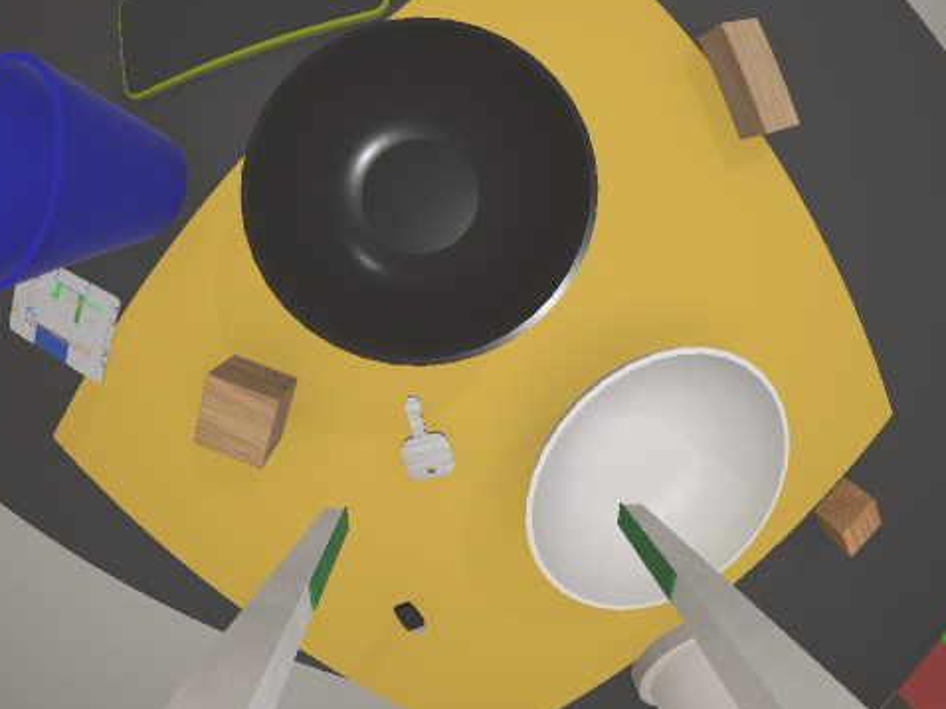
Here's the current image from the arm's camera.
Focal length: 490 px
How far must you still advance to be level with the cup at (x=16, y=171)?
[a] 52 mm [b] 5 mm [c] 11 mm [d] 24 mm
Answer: [d] 24 mm
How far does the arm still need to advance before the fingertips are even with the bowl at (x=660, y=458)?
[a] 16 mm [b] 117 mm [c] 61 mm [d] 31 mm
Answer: [b] 117 mm
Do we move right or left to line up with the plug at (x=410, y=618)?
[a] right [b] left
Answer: [b] left
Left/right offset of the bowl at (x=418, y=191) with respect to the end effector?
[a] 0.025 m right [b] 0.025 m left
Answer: [b] 0.025 m left
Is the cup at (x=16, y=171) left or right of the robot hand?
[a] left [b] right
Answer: [a] left
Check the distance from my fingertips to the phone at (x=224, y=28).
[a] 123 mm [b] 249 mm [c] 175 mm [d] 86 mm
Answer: [b] 249 mm
